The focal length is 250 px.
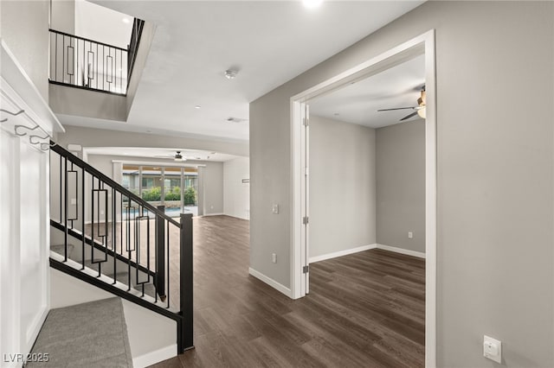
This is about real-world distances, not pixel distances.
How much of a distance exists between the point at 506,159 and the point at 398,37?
118cm

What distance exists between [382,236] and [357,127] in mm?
2400

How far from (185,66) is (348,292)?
3.32 meters

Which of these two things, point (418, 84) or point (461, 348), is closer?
point (461, 348)

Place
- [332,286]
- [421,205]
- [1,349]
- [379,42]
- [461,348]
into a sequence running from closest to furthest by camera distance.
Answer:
[1,349] < [461,348] < [379,42] < [332,286] < [421,205]

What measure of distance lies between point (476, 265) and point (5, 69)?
7.87ft

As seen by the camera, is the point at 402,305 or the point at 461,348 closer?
the point at 461,348

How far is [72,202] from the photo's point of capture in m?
6.10

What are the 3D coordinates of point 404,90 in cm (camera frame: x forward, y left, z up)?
(339, -172, 126)

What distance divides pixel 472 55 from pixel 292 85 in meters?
1.91

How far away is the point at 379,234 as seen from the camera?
550 cm

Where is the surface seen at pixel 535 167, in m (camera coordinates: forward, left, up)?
(1.31, -1.34, 0.09)

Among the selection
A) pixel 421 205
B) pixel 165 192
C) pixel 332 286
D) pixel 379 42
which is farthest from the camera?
pixel 165 192

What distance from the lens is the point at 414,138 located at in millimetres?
4895

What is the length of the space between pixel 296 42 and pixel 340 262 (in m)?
3.66

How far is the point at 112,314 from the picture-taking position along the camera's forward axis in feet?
5.76

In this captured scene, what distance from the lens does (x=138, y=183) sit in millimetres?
10531

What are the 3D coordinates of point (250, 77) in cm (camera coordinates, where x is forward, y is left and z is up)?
(303, 32, 128)

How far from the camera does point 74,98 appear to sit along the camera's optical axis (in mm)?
4387

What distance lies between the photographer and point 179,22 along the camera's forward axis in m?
2.02

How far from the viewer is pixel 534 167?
4.30ft

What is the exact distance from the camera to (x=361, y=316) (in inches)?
103

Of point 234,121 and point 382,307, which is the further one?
point 234,121
